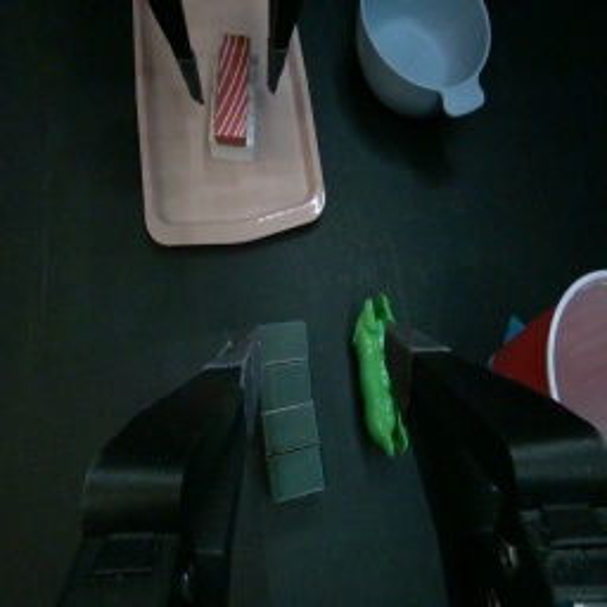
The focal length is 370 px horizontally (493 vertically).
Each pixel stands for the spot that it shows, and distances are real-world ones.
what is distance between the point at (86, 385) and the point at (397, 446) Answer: The point at (397, 446) lies at a distance from the point at (86, 385) of about 237 millimeters.
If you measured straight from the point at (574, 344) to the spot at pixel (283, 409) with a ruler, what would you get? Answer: Between the point at (574, 344) and the spot at pixel (283, 409), the distance is 205 millimeters.
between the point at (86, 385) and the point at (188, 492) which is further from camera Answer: When the point at (86, 385) and the point at (188, 492) are compared by camera distance, the farther is the point at (86, 385).
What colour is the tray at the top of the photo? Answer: Pale pink
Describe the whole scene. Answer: A dark tabletop is seen from above, with black gripper jaws reaching in from the bottom and two more dark pointed tips at the top. Between and around them are a bright green object, a row of dull green squares, a tray with a striped item on it, a small bowl with a tab handle and part of a red container with a white rim. The lighting is dim.
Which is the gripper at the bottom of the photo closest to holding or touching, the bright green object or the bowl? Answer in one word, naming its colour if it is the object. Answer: Green
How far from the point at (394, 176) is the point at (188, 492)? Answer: The distance from the point at (188, 492) to the point at (394, 176) is 334 millimeters.
